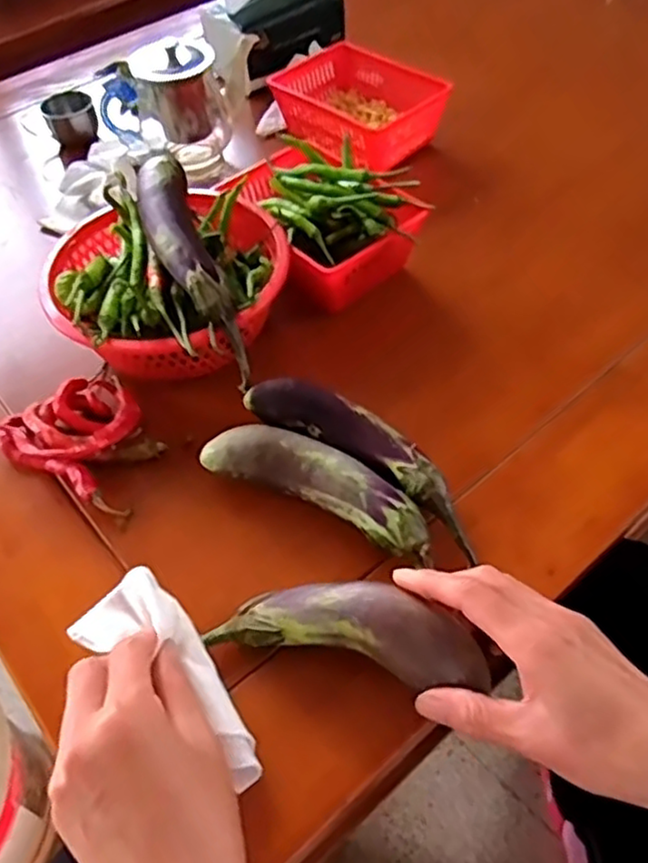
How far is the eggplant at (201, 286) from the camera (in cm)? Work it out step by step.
Endpoints: (151, 154), (244, 390)
Actual span ≈ 17.5 cm
Span in the image = √((244 - 151)² + (390 - 154)²) = 254 px
Focal length ≈ 680 px
Depth = focal length × actual span / span in the image = 680 × 17.5 / 254 = 46.9 cm
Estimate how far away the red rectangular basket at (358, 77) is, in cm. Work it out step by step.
Endpoints: (273, 75), (433, 137)
Actual span ≈ 17.7 cm
Span in the image = √((433 - 273)² + (137 - 75)²) = 172 px
Depth = focal length × actual span / span in the image = 680 × 17.7 / 172 = 70.0 cm
